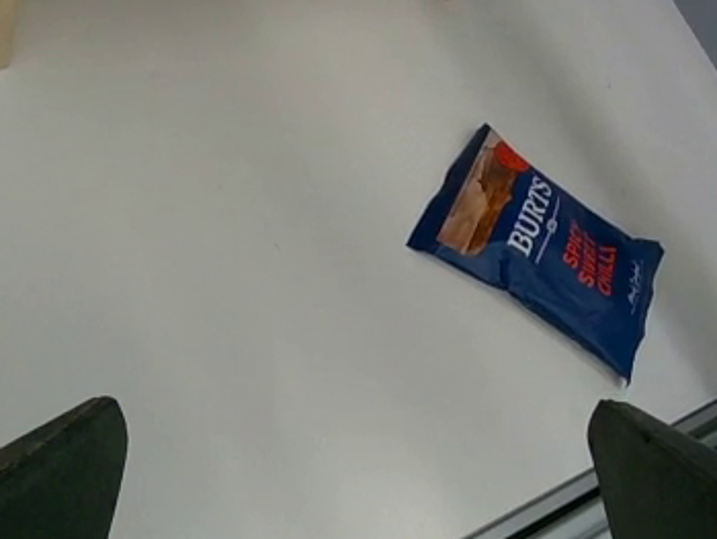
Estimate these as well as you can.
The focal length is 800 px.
- How far off is the blue bag @ 500,220 from the hand's fingertips? Measure in cm.
= 44.5
